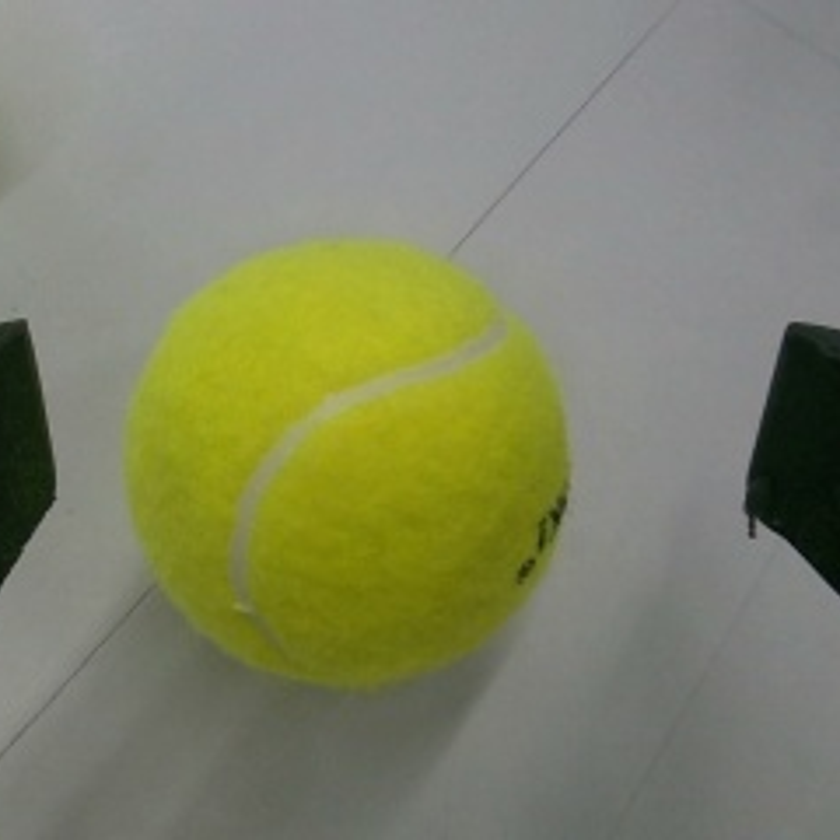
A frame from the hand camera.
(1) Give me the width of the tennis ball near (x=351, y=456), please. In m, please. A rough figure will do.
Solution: 0.06 m
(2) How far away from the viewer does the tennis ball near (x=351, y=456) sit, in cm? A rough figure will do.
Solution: 9 cm
